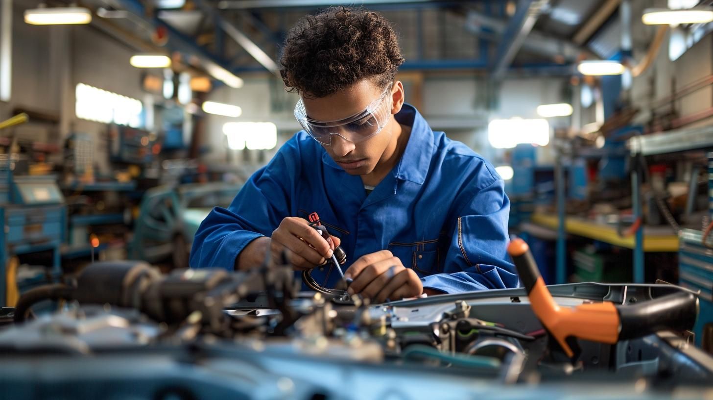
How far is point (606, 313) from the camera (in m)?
0.73
